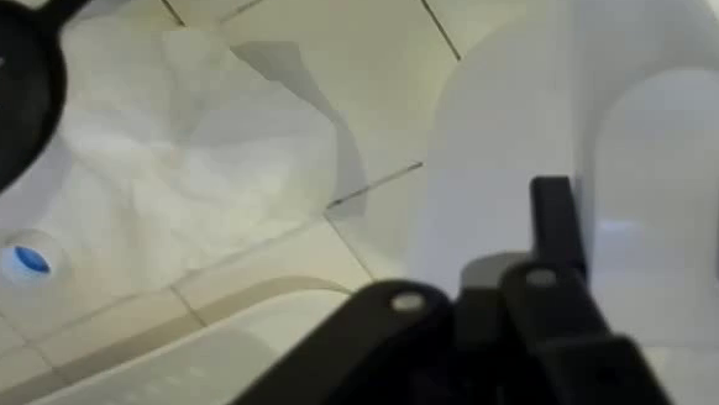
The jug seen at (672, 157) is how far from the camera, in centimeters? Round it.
Looks like 15 cm.
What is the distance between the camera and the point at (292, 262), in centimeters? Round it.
Roughly 52 cm from the viewpoint.
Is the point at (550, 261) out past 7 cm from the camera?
Yes.
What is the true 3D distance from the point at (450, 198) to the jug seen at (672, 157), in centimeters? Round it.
Best guess: 32 cm.
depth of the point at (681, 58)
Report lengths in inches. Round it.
That's 6 in.
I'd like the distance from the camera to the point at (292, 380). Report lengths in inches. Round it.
The camera is 4 in from the point at (292, 380).
